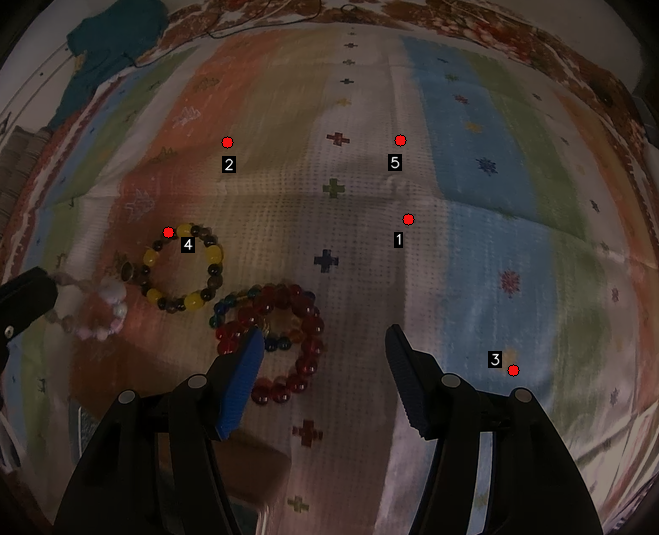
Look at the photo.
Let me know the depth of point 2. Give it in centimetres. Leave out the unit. 21.6
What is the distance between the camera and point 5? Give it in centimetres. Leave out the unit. 20.6
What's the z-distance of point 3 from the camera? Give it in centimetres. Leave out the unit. 14.3
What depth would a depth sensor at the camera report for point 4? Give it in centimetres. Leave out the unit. 18.5
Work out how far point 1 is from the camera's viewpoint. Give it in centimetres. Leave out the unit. 17.6
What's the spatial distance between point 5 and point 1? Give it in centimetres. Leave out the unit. 8.6
